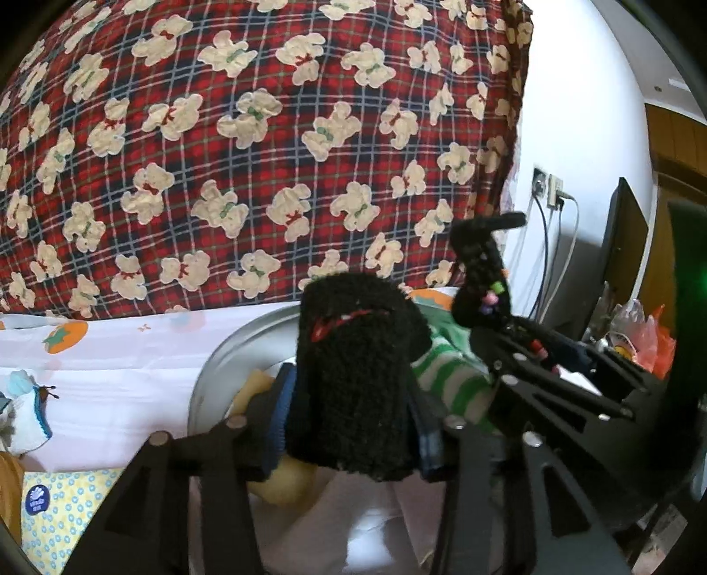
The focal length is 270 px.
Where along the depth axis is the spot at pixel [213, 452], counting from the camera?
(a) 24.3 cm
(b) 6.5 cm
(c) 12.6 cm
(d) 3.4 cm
(b)

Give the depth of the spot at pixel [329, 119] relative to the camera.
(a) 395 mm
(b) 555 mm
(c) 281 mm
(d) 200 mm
(c)

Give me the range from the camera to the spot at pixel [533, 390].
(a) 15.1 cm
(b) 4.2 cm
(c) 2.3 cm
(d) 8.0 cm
(d)

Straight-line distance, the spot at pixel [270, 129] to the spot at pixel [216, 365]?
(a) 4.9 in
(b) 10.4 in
(b)

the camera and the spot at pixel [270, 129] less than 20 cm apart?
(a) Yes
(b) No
(b)

